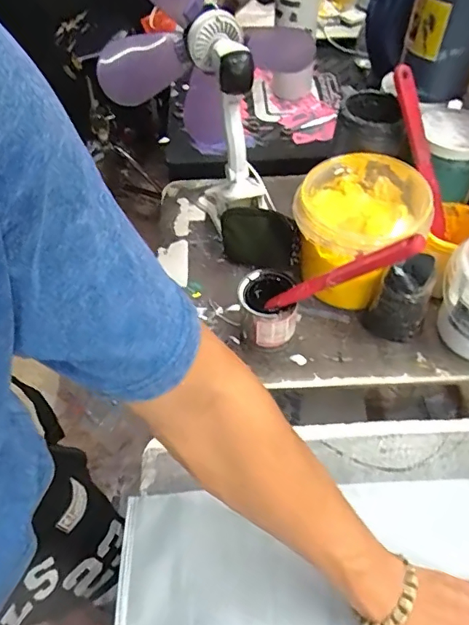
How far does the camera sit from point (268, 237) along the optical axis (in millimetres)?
708

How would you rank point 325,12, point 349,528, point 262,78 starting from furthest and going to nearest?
point 325,12
point 262,78
point 349,528

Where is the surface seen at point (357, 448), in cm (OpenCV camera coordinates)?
(13.6, 15.1, 55.6)

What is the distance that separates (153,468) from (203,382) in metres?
0.255

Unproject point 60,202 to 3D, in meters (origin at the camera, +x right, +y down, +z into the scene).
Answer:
(-0.086, -0.054, 0.246)

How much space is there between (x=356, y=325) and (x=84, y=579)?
509 millimetres

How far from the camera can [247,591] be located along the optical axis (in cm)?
47.3

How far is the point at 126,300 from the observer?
11.48 inches

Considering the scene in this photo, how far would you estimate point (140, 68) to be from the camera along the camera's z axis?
0.757 meters

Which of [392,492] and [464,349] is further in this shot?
[464,349]

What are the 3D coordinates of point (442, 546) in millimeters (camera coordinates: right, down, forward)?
(203, 228, 488)

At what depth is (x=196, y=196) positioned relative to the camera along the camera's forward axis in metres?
0.836

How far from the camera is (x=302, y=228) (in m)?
0.611

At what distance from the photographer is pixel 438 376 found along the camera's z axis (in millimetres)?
613

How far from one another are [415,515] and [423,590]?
8.9cm

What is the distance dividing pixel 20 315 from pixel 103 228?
6.4cm

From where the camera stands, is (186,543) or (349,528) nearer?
(349,528)

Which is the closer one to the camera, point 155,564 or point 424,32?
point 155,564

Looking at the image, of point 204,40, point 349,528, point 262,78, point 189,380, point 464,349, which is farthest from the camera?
point 262,78

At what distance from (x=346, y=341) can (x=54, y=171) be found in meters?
0.488

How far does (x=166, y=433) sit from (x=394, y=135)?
493 millimetres

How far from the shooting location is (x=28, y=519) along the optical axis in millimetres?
492

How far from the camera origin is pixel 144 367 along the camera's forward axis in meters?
0.305
